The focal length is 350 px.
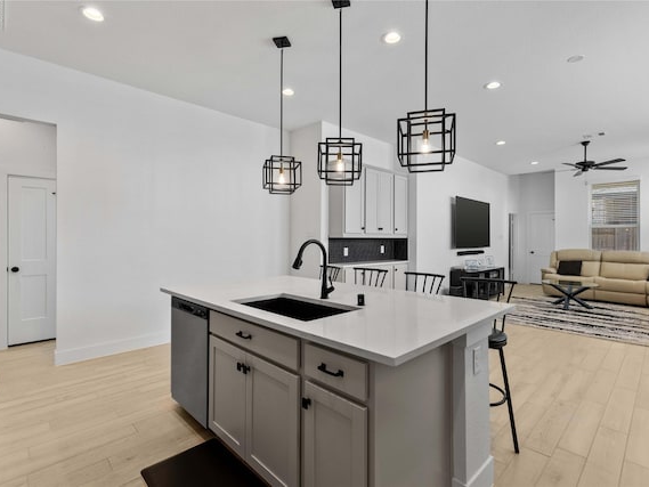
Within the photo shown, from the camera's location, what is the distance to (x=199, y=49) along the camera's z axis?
307 centimetres

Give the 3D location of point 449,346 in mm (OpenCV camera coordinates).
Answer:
(588, 480, 1645)

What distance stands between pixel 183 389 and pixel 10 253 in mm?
3182

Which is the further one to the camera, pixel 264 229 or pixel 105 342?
pixel 264 229

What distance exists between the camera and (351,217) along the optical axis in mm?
4872

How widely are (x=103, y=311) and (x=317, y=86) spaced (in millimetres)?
3267

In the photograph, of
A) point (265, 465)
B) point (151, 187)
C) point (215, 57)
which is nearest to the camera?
point (265, 465)

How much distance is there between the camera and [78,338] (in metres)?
3.60

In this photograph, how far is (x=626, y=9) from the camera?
97.2 inches

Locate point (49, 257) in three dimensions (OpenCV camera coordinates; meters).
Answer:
(-3.33, 0.17, 4.37)

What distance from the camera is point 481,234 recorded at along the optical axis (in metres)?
7.76

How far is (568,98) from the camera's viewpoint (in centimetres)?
408

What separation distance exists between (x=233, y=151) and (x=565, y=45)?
3.72m

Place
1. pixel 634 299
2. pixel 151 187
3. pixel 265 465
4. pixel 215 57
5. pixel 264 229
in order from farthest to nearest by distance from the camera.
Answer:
pixel 634 299 > pixel 264 229 > pixel 151 187 > pixel 215 57 > pixel 265 465

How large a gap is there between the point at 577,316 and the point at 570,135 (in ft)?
9.36

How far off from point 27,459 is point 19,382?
139cm

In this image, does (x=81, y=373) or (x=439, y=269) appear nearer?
(x=81, y=373)

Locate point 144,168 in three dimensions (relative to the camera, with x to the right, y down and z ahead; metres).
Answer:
(-2.00, -0.84, 3.98)

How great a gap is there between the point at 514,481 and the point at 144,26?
153 inches

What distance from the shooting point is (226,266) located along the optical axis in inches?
183

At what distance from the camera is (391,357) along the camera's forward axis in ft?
3.84

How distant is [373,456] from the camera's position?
1.27 m

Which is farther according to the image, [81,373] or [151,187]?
[151,187]
